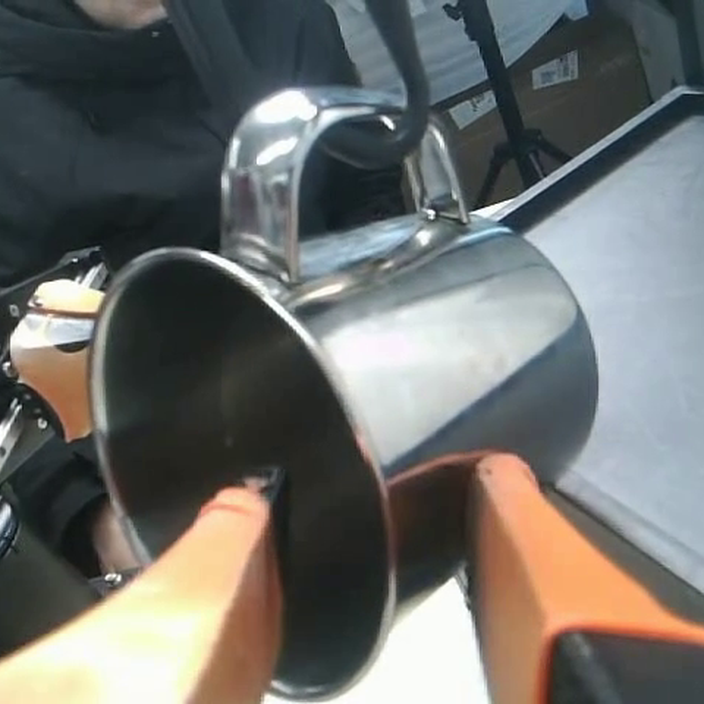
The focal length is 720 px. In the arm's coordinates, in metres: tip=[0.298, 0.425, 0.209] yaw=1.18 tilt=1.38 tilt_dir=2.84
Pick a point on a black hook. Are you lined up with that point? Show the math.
Black hook: at (411, 74)
Spot straight below the gripper: (383, 513)
Offset right in the picture ≈ 0.028 m
Offset up in the picture ≈ 0.041 m
Picture right, in the arm's axes = (cos(yaw), sin(yaw)) = (cos(1.18), sin(1.18)) = (0.381, 0.925)
Picture up, in the arm's axes = (-sin(yaw), cos(yaw)) = (-0.925, 0.381)
Move = offset right * picture right + offset up * picture up = 0.028 * (0.381, 0.925) + 0.041 * (-0.925, 0.381) = (-0.027, 0.042) m
New position = tip + move = (0.298, 0.425) + (-0.027, 0.042) = (0.271, 0.467) m
Distance to move = sqrt((-0.027)^2 + 0.042^2) = 0.050 m
Lined up (within 0.02 m)? 0.050 >= 0.02, so no
